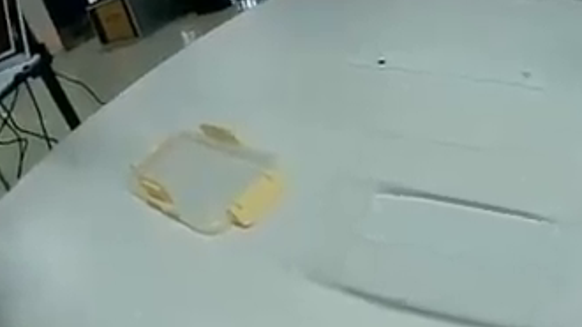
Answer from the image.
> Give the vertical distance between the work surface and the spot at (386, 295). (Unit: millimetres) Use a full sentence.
Measured up from the work surface, the spot at (386, 295) is at 0 millimeters.
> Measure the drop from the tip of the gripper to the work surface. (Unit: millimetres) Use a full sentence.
The tool tip's height over the work surface is 98 millimeters.
